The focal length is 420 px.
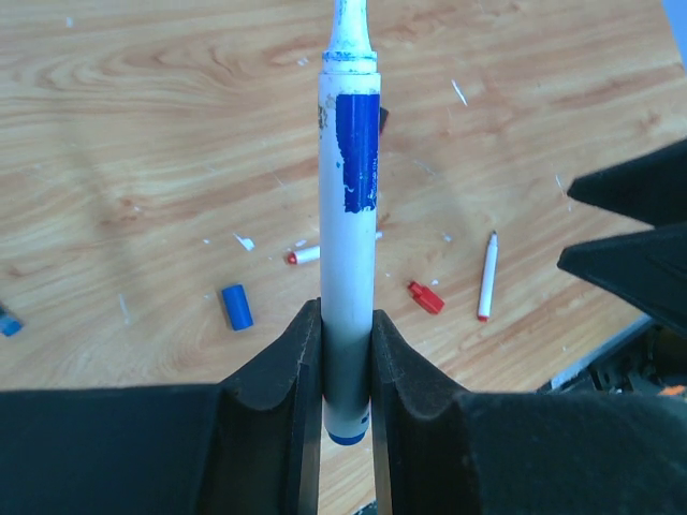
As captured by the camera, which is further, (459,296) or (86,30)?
(459,296)

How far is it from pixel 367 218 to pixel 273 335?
0.751ft

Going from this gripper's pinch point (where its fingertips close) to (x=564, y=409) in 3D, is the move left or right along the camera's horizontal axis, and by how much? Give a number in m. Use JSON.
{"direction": "right", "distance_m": 0.018}

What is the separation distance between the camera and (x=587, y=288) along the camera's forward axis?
442mm

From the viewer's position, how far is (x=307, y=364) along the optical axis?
0.091 meters

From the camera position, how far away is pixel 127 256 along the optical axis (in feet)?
0.928

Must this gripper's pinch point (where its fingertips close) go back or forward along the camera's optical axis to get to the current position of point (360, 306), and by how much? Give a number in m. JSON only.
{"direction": "back", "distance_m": 0.036}

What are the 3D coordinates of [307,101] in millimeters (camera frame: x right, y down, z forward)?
(-35, -132, 344)

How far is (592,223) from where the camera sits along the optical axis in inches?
17.87

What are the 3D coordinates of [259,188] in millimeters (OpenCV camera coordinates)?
(-70, -56, 322)

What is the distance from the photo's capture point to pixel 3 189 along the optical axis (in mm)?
261

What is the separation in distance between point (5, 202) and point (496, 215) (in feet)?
1.268

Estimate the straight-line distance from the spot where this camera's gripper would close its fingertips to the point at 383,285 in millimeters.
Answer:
205

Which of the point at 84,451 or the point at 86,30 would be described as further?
the point at 86,30

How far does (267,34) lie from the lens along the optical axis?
0.337 meters

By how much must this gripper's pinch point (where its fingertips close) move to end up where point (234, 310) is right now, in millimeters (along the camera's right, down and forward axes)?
(-80, 16, 144)

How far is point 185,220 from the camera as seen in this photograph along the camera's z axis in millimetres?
299

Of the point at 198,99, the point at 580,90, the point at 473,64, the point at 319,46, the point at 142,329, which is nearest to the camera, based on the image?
the point at 142,329

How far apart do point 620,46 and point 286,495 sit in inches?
24.91

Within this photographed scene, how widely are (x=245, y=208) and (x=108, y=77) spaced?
12.9cm

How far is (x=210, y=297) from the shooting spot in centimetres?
30.0

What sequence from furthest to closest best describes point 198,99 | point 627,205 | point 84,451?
point 198,99 → point 627,205 → point 84,451

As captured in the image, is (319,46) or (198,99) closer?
(198,99)

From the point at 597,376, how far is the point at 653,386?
3.04 inches

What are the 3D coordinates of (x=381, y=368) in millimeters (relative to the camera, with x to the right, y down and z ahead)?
(7, 23, 90)

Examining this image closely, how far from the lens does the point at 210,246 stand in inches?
11.97

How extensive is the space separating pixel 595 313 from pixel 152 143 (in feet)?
1.473
